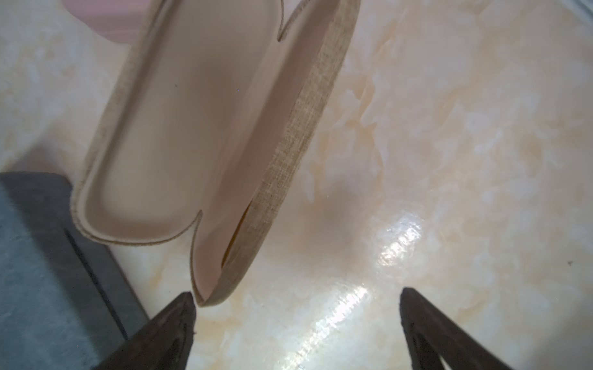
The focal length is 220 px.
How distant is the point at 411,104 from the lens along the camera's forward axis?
140 mm

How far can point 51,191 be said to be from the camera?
145 millimetres

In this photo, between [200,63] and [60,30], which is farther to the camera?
[60,30]

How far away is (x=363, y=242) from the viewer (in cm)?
14.2

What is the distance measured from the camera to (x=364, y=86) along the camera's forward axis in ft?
0.466

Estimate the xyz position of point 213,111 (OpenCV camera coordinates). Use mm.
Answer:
(-54, -44, 141)

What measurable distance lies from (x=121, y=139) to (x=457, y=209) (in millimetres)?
193

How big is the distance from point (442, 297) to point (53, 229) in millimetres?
250

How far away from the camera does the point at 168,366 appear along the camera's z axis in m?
0.081

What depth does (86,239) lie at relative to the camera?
148mm

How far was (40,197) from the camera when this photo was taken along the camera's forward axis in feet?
0.454

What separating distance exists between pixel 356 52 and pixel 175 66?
0.358 feet

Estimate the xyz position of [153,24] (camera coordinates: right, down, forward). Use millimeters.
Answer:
(-65, -69, 99)

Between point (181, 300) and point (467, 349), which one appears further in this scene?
point (181, 300)

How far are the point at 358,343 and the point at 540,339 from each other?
10.9 cm

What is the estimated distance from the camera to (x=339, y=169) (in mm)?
143

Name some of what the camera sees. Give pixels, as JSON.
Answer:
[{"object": "glasses case", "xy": [198, 122]}]
